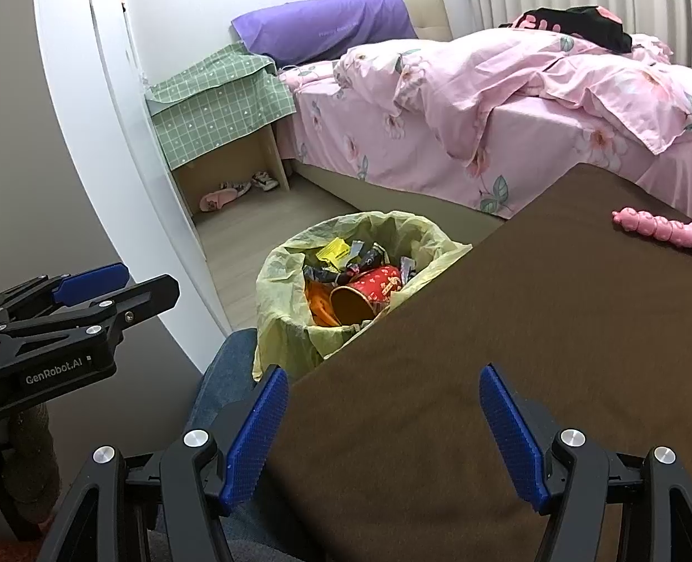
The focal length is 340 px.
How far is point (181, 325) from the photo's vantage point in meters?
0.451

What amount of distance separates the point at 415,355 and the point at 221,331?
720 mm

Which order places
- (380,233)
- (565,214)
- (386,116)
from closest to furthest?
(565,214), (380,233), (386,116)

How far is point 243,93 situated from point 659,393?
5.830 ft

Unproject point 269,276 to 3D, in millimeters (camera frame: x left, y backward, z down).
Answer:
(92, -403, -6)

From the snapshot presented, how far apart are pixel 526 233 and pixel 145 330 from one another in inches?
17.52

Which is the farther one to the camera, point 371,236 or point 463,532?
point 371,236

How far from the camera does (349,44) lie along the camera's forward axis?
1.694 metres

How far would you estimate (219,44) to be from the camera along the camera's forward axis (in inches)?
59.82

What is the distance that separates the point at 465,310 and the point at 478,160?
1.798ft

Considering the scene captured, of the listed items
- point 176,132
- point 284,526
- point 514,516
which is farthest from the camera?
point 176,132

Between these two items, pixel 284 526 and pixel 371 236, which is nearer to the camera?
pixel 284 526

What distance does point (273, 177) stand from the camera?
1.940m

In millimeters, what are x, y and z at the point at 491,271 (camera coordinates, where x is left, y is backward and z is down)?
(-138, -305, -9)

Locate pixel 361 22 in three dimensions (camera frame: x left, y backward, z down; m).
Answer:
(-0.047, -1.674, -1.593)

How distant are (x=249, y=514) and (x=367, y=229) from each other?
376 mm

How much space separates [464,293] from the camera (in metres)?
0.293

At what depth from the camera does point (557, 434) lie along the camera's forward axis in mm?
66

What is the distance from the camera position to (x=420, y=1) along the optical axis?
1.806 meters

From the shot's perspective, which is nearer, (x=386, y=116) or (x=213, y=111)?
(x=386, y=116)

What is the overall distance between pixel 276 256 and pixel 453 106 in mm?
471

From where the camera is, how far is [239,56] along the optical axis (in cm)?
147.3

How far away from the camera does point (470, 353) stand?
0.248 meters
